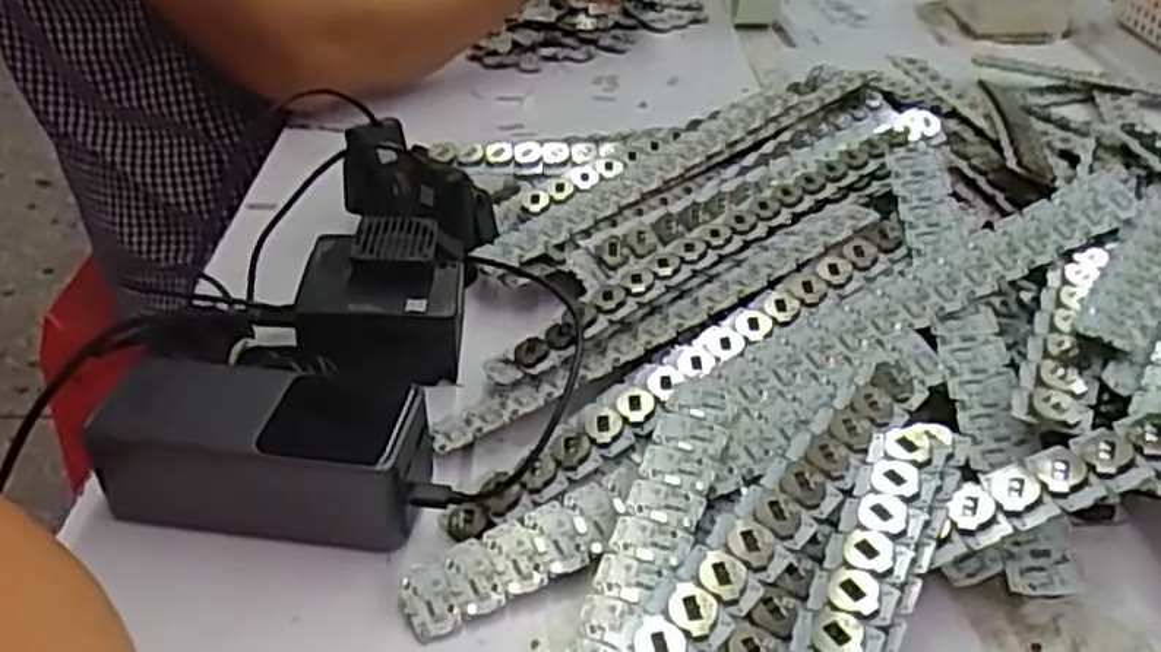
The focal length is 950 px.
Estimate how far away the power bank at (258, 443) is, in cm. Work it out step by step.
Edges: (84, 432), (430, 473)
Real size ≈ 14.6 cm
Size in the image = √((430 − 84)² + (473 − 432)²) = 348 px
Depth = focal length × real size ÷ size in the image = 950 × 14.6 ÷ 348 = 39.9 cm
